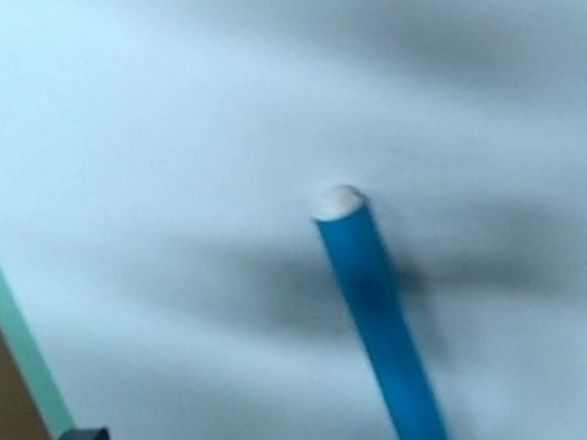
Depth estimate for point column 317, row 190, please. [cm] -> approx. 27.4 cm
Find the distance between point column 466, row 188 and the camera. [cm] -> approx. 26.5 cm
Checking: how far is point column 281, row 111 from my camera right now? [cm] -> approx. 26.7 cm
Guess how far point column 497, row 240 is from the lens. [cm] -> approx. 26.9 cm
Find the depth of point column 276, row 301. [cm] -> approx. 29.0 cm
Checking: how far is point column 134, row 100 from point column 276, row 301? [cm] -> approx. 7.7 cm
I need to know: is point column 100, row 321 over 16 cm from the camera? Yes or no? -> yes
